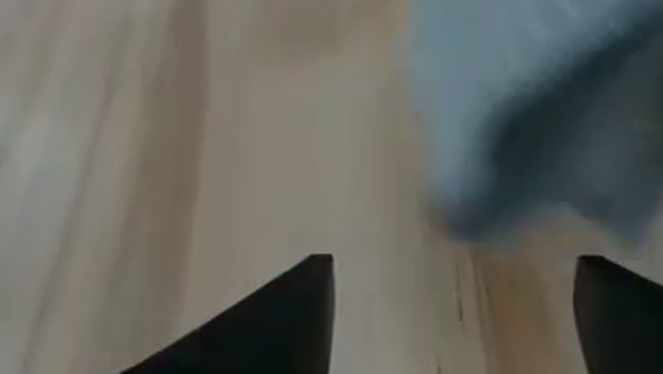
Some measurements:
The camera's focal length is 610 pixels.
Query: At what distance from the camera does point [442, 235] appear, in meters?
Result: roughly 0.231 m
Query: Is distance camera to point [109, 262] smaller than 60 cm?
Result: yes
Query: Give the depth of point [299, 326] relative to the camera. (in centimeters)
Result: roughly 8.1 cm
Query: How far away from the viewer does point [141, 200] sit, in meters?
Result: roughly 0.265 m
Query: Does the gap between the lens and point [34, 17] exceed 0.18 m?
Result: yes
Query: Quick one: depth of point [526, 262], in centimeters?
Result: roughly 21.8 cm
